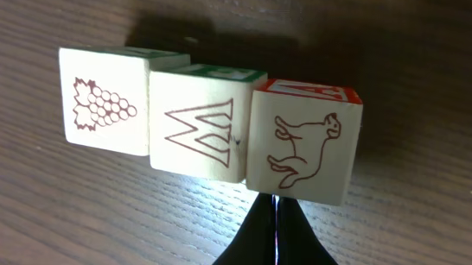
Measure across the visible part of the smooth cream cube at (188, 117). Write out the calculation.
Actual size ≈ 2.9 cm
Edges: (150, 111), (248, 127)
Apparent size = √((248 - 150)² + (127 - 111)²) = 99 px
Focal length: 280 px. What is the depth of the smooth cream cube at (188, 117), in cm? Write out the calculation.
Depth = focal length × actual size / apparent size = 280 × 2.9 / 99 = 8.2 cm
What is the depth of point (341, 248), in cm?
11.6
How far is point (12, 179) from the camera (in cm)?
13.8
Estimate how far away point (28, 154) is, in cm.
13.2
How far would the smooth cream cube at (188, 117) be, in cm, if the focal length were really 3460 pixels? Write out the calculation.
Depth = focal length × actual size / apparent size = 3460 × 2.9 / 99 = 101.4 cm
